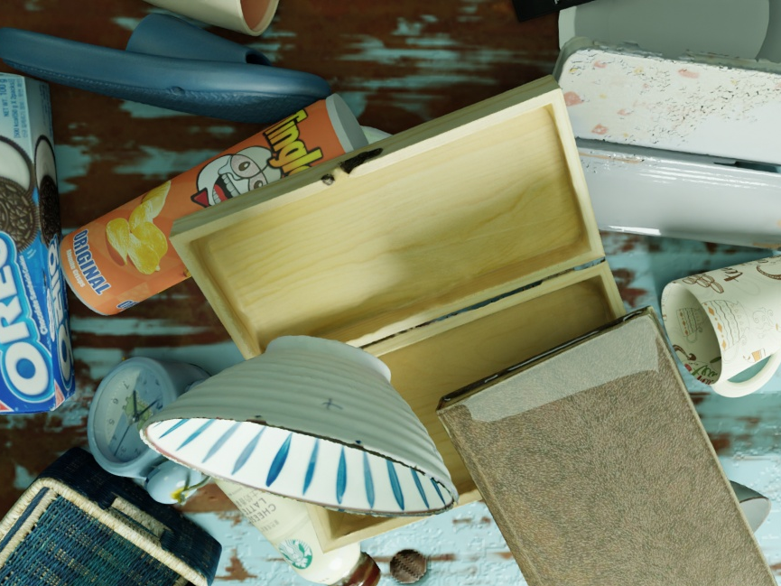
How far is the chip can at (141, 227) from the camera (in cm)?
55.1
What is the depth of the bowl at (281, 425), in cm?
47.2
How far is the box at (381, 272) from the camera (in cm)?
54.5
